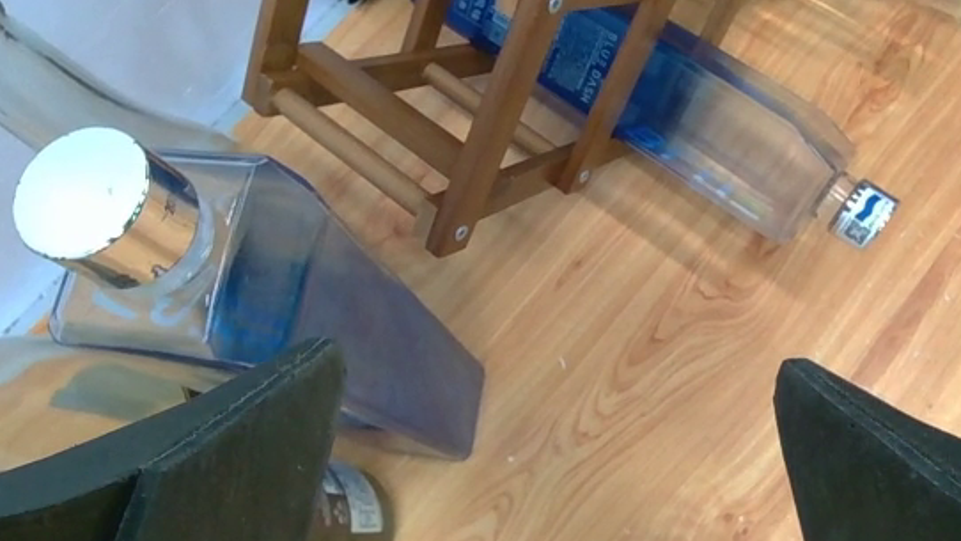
Would the silver cap at pixel 105,201 make it through a 80 mm-wide passage? Return a boolean. true
Give me the depth of the silver cap at pixel 105,201. Give it in mm. 172 mm or so.
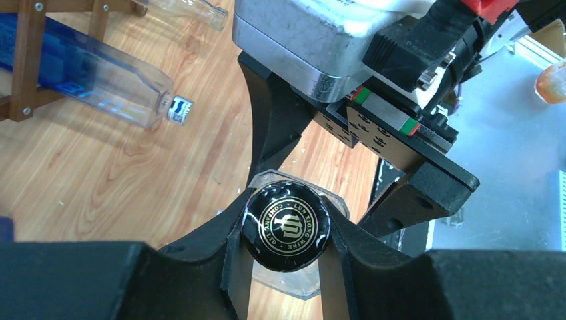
Would the black cap make it through a 15 mm-wide passage? Return a boolean. false
Give me the depth of the black cap. Give it in mm. 98 mm or so.
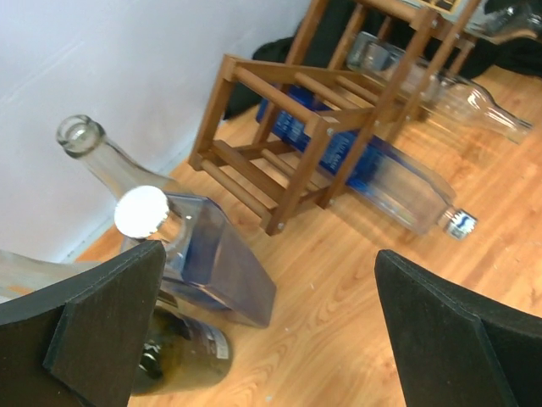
Give me the depth of the silver cap at pixel 142,207. Give it in mm. 213 mm or so.
